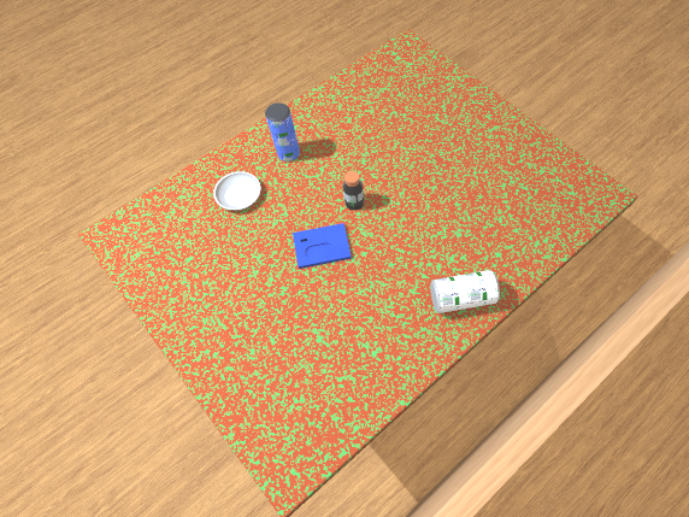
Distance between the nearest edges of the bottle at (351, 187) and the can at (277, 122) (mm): 164
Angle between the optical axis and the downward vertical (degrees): 30
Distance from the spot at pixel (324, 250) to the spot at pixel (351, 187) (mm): 142
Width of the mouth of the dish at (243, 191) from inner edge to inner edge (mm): 96
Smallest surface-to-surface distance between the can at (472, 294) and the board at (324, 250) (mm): 179
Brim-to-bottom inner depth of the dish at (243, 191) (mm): 16
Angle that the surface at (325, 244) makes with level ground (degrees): 9
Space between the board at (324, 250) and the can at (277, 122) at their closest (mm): 199
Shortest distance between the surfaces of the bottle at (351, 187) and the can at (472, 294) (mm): 246
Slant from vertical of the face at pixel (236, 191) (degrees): 89
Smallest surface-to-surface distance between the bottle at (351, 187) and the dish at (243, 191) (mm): 188
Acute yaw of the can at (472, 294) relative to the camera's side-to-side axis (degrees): 8
